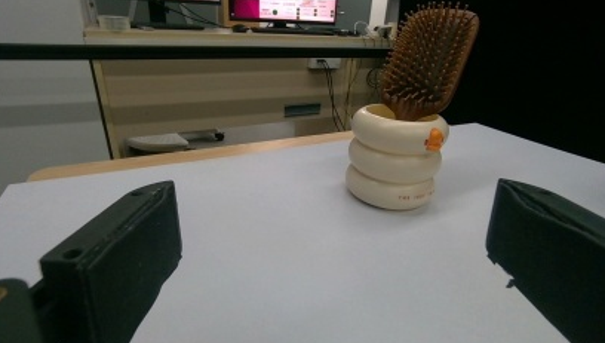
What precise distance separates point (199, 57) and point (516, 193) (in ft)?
3.65

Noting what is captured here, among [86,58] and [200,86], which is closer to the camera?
[86,58]

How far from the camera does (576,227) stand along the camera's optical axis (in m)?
0.07

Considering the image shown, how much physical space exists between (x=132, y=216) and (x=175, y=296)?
18.8 centimetres

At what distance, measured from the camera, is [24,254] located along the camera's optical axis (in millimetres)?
260

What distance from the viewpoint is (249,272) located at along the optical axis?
257 mm

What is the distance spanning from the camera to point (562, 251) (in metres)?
0.07

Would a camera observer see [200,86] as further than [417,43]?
Yes

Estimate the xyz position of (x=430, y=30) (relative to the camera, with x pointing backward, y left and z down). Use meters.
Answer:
(-0.348, -0.138, -0.152)

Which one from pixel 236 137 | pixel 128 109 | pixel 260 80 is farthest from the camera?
pixel 236 137

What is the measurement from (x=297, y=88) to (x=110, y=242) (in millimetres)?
1616

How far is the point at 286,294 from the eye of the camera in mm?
238

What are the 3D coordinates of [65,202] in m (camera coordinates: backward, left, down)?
(-0.333, 0.249, 0.033)

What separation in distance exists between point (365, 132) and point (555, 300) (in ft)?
0.89

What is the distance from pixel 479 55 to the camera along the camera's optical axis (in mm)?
1144

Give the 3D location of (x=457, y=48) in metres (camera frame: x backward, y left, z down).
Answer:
(-0.337, -0.162, -0.129)

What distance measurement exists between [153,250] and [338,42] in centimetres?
157.7

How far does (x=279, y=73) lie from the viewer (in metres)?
1.54

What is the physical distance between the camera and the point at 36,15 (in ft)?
3.37

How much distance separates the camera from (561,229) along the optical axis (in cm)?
6.7

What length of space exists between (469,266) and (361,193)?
12.6 centimetres

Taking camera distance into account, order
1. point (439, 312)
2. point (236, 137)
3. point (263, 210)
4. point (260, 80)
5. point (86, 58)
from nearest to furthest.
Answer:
point (439, 312)
point (263, 210)
point (86, 58)
point (260, 80)
point (236, 137)

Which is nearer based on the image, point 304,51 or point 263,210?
point 263,210
